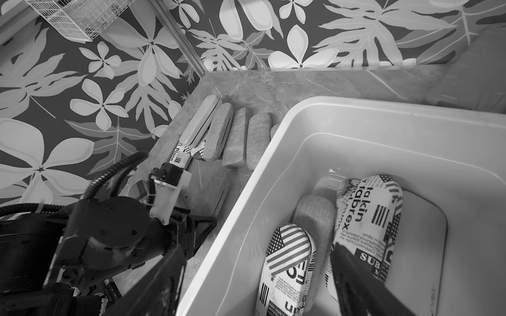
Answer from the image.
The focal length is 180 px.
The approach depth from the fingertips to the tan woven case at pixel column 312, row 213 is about 15 cm.
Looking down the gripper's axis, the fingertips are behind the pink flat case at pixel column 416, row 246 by 9 cm.
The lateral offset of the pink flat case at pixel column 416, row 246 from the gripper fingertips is 20 cm to the right.
